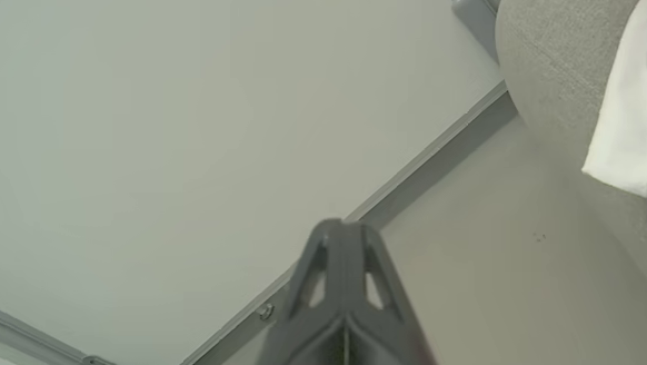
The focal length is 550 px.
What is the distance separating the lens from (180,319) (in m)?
1.052

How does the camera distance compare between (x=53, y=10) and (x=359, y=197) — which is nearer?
(x=53, y=10)

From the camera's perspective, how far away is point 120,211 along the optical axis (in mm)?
924

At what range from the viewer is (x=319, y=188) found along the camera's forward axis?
0.937 metres

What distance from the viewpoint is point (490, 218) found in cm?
81.6

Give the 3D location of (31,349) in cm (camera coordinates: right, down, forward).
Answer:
(-53.4, 30.8, 98.4)

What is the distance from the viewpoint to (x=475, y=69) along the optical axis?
85.3 cm

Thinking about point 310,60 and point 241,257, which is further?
point 241,257

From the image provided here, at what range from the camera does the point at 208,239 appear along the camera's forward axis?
3.175 ft

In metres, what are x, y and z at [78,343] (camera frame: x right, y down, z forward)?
(-0.480, 0.317, 1.056)

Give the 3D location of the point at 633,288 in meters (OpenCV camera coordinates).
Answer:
(0.337, 0.116, 0.584)

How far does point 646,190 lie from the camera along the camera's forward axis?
243 mm

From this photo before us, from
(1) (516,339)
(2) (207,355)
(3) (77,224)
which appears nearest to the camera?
(1) (516,339)

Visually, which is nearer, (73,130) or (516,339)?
(516,339)

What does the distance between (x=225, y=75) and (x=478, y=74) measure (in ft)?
1.291

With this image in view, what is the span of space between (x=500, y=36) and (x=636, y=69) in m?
0.245

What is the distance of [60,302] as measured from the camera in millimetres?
1005

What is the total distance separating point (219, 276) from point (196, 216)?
0.447 ft

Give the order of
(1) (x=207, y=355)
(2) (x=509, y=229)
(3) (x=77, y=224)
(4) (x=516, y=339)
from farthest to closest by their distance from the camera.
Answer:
(1) (x=207, y=355) > (3) (x=77, y=224) > (2) (x=509, y=229) > (4) (x=516, y=339)

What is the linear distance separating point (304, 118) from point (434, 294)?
33.8cm

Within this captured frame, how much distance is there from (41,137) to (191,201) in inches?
9.91

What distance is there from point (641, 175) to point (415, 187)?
0.761 metres

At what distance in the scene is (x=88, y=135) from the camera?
33.45 inches
